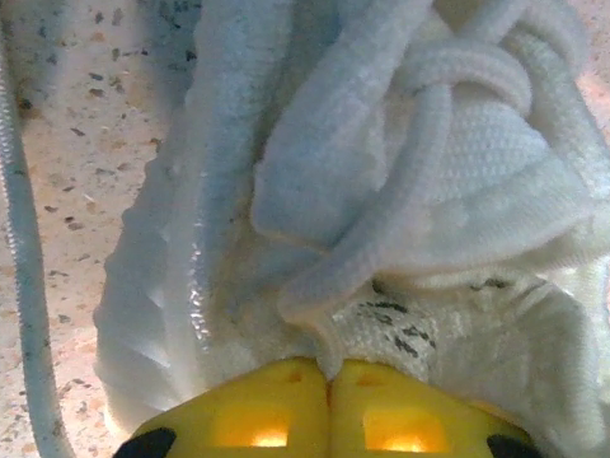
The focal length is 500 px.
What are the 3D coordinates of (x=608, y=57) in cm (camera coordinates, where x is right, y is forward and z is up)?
(9.3, 14.4, 5.2)

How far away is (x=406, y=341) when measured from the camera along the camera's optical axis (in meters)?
0.085

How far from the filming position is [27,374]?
0.116 metres

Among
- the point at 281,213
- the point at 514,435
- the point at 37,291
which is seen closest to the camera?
the point at 514,435

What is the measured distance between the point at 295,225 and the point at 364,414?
0.032 meters

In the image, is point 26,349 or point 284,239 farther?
point 26,349

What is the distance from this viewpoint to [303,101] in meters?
0.086

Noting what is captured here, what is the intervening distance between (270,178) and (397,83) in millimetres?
30

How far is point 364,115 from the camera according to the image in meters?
0.086

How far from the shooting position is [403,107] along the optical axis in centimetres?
9.1

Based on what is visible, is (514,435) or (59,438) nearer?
(514,435)

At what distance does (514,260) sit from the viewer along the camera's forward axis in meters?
0.088

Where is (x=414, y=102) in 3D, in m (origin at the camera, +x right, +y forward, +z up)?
(0.020, 0.090, 0.024)

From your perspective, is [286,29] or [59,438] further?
[59,438]

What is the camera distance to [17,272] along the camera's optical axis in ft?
0.351

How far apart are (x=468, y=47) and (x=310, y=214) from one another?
0.045 meters

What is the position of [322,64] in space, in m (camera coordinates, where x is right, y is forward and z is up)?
(0.003, 0.088, 0.030)

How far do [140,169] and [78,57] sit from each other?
0.083ft

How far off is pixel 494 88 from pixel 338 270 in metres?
0.048

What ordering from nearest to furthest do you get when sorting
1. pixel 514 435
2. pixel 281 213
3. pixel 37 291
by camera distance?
pixel 514 435, pixel 281 213, pixel 37 291

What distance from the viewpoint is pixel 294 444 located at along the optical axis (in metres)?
0.063

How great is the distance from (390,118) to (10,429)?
112 millimetres

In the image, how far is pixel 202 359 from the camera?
93 mm
